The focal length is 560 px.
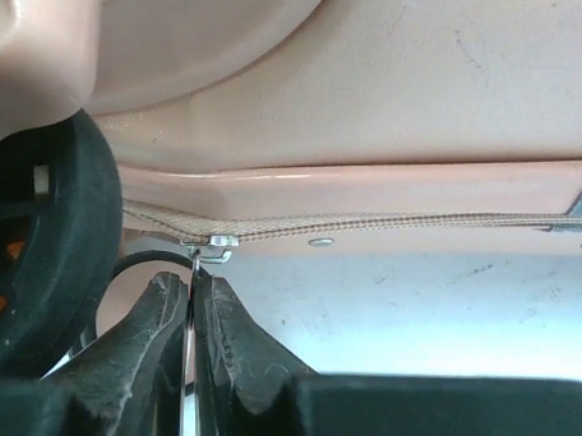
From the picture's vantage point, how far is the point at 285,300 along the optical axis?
0.835ft

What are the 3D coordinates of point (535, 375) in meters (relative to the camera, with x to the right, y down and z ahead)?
(0.112, 0.073, 0.277)

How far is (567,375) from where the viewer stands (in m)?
0.28

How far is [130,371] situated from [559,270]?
0.875ft

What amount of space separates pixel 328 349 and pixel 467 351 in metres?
0.07

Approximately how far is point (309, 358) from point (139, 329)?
15.8 centimetres

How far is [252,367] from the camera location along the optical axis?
85 mm

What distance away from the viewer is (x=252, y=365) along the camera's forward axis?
87 mm

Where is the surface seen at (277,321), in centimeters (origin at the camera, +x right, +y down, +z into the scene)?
(-0.7, 4.6, 25.0)

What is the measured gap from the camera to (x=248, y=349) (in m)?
0.09

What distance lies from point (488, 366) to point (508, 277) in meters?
0.05

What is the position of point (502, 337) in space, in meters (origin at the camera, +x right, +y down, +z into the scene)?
(0.097, 0.056, 0.278)

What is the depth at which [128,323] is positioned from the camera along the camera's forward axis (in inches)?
4.08

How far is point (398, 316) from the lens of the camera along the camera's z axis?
0.27 metres

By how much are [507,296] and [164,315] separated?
0.22m

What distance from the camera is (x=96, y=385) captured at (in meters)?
0.07

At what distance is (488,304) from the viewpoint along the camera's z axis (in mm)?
282

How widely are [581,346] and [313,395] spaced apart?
29.0 centimetres
